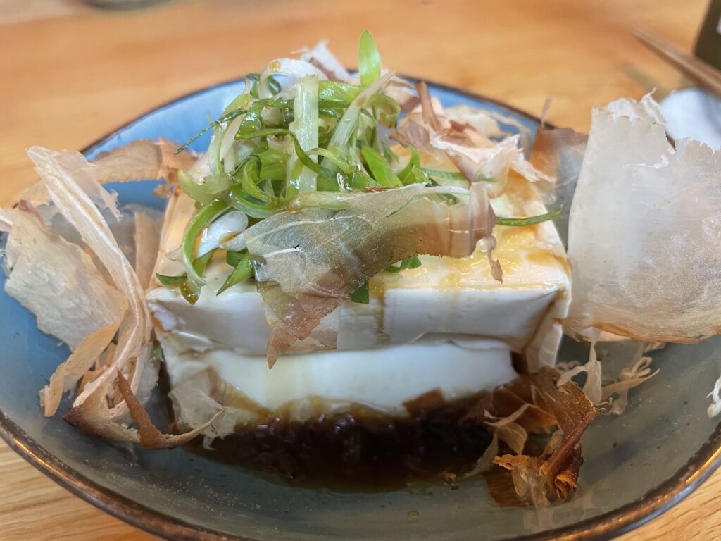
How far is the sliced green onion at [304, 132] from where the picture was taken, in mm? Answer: 158
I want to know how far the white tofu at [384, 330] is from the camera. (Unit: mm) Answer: 169
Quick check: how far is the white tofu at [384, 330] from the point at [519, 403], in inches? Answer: 1.4
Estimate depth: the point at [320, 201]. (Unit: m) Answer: 0.150
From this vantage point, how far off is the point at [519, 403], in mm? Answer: 179
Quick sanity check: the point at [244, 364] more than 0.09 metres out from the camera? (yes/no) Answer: yes
